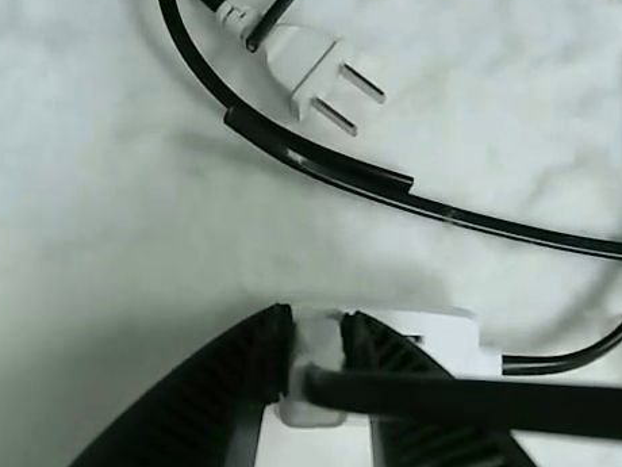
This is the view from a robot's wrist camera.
the loose plug near (314, 75) distance from lens ... 17.4cm
range delta pixel (314, 27) minus pixel (433, 340) ... 3.2cm
estimated depth of the white corded block near (434, 335) ... 15.2cm
pixel (361, 347) range from camera ... 12.4cm
estimated 3D distance, the loose plug near (314, 75) to pixel (433, 340) ... 8.1cm
camera depth of pixel (321, 288) ... 16.6cm
